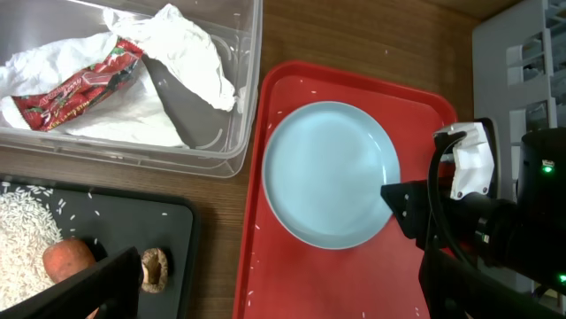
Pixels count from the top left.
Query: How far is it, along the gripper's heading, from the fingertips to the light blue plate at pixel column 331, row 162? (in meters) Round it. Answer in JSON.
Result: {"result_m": 0.27}
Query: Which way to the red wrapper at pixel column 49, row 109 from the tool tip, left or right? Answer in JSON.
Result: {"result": "left"}
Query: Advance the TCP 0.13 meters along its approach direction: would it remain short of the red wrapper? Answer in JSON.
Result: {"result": true}
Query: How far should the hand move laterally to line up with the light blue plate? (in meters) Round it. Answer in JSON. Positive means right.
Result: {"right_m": 0.06}
